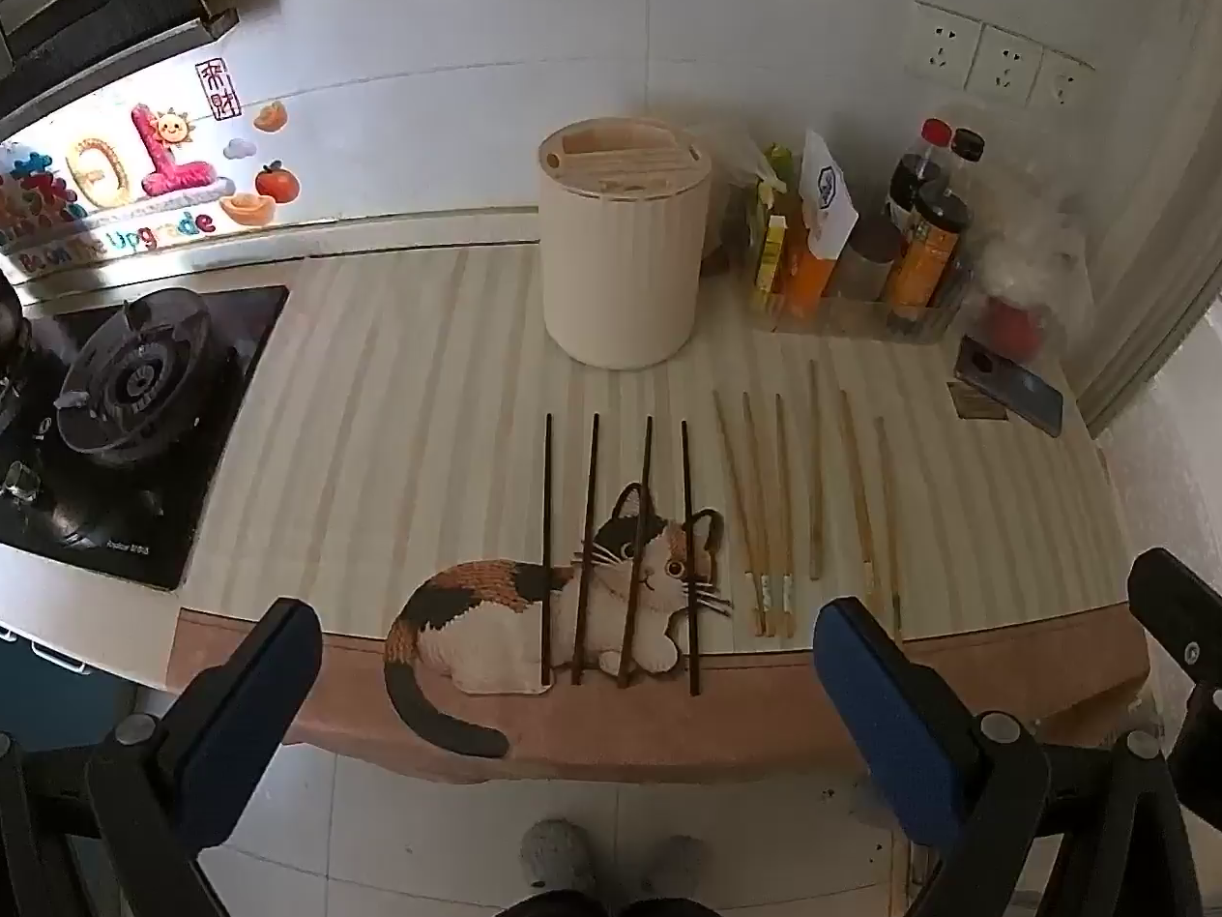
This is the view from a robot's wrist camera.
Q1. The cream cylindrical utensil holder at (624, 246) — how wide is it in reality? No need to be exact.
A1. about 13 centimeters

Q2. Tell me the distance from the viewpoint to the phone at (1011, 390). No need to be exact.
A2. about 52 centimeters

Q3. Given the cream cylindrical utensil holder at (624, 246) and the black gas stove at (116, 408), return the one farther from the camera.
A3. the black gas stove

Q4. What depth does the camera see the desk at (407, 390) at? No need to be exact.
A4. about 55 centimeters

